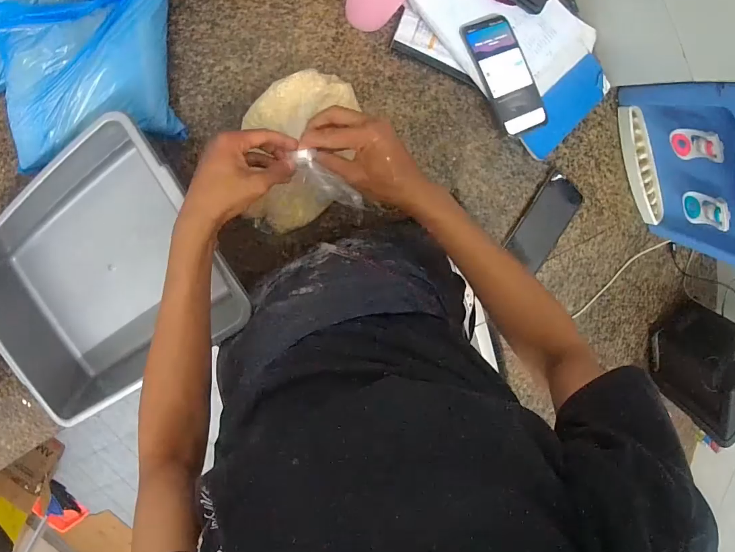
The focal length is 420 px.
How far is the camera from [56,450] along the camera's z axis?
1.53m

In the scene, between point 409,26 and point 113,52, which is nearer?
point 113,52

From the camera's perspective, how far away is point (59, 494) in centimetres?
157.6

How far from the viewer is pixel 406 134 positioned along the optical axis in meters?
0.56

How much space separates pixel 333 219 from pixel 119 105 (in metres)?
0.33

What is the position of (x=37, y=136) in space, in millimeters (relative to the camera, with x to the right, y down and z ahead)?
(-437, -203, 407)

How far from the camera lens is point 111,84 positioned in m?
0.41

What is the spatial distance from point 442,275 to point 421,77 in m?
0.29

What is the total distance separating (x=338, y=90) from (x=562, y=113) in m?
0.36

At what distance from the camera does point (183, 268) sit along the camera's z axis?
37.0cm

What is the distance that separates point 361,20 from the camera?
495mm

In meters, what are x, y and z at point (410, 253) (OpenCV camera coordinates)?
(0.049, -0.026, 0.469)

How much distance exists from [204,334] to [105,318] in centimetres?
31.3

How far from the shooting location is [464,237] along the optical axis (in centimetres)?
42.1

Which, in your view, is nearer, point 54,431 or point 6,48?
point 6,48

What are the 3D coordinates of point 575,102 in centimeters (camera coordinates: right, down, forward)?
(34.3, -27.6, 56.4)

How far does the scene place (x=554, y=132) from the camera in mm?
574

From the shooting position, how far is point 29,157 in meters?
0.43

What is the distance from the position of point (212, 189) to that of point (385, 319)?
0.20 metres

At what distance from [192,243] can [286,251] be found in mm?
213
